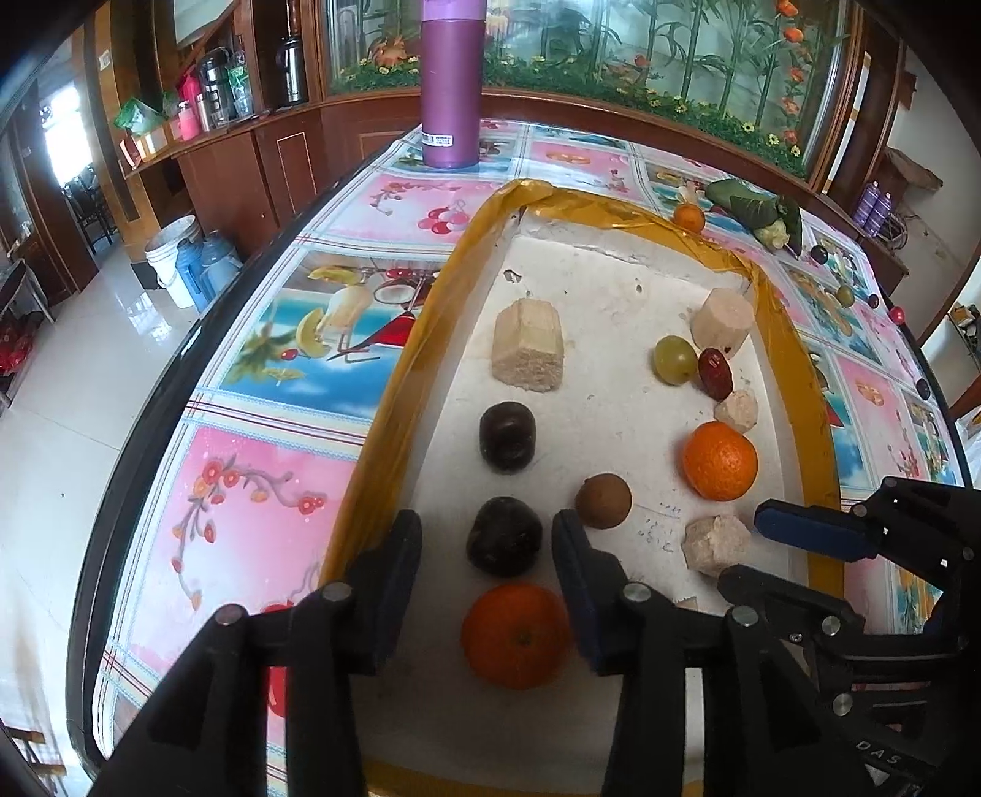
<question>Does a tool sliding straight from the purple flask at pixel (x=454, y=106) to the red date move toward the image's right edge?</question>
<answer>yes</answer>
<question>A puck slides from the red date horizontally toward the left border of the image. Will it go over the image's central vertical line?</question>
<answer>yes</answer>
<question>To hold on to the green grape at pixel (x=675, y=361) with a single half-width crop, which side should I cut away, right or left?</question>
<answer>left</answer>
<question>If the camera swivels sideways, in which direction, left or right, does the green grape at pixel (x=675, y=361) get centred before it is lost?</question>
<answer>right</answer>
